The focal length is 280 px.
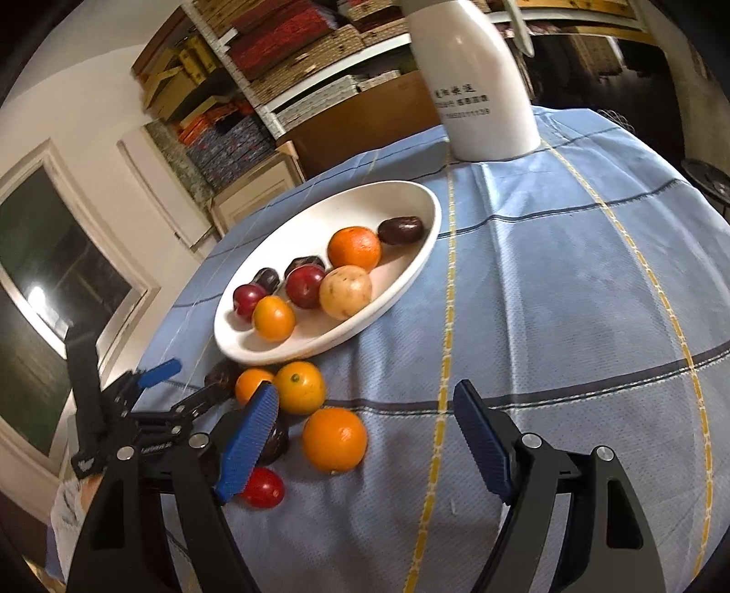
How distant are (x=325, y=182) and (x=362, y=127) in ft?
2.167

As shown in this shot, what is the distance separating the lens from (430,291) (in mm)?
212

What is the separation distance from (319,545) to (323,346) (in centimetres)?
12.8

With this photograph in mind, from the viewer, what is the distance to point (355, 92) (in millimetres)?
937

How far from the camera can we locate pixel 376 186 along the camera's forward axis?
1.054ft

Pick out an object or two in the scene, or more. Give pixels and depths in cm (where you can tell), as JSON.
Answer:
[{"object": "small red tomato", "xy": [263, 487], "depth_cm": 13.4}, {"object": "white oval plate", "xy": [401, 200], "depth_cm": 29.1}, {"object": "tall white jug", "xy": [475, 76]}]

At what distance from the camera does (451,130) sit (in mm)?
323

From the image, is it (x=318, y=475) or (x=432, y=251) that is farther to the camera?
(x=432, y=251)

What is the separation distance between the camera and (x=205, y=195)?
4.600 feet

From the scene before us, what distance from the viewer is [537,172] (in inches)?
9.96

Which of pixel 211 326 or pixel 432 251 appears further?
pixel 211 326

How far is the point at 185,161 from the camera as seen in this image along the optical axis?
4.085 feet

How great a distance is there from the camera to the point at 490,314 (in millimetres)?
171

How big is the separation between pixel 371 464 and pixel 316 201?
482mm

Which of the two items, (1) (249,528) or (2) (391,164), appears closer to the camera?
(1) (249,528)

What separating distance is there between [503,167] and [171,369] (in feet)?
1.522

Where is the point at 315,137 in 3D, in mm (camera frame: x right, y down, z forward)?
(-233, -776, 1071)

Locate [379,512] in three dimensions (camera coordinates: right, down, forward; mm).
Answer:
(7, 105, 118)
